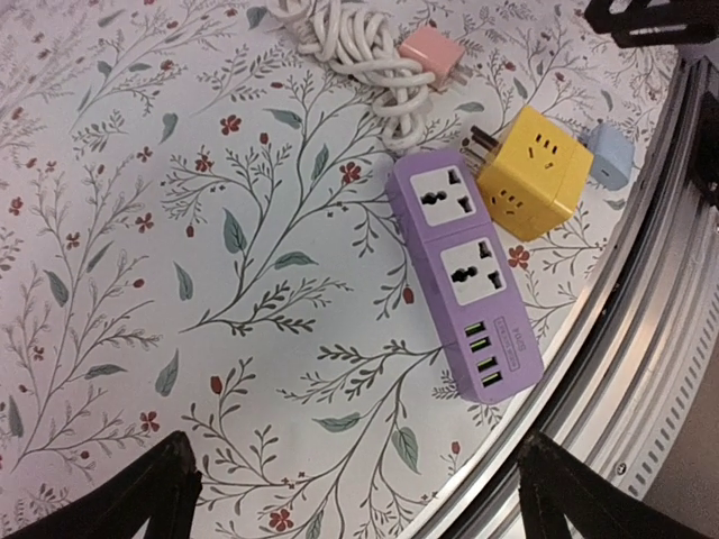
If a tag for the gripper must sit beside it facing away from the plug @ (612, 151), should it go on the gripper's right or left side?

left

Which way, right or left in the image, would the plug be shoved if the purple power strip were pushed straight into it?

right

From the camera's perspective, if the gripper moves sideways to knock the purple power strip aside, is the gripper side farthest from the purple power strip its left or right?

left

